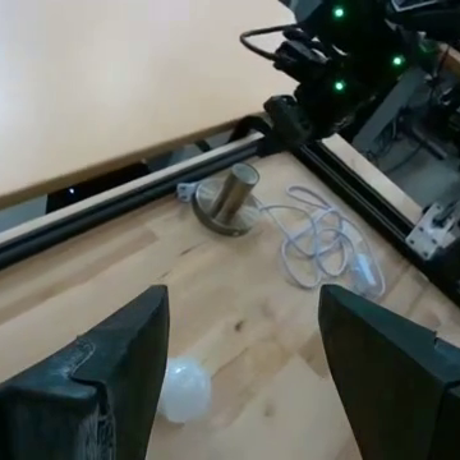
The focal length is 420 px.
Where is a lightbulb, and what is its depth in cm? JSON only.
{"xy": [182, 389], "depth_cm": 38.2}
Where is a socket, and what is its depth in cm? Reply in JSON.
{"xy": [234, 202], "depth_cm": 58.6}
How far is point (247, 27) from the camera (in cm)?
109.3
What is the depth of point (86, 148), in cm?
58.2
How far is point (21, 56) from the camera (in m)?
0.659
